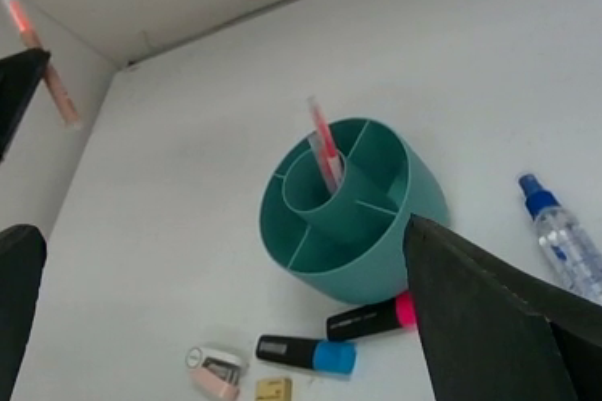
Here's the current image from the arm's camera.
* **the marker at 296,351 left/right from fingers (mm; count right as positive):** 53
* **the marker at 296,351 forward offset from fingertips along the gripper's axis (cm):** 15
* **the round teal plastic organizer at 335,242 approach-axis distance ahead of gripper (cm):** 21
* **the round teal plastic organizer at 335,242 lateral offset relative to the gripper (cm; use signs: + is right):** 8
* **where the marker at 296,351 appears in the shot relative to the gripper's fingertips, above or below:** below
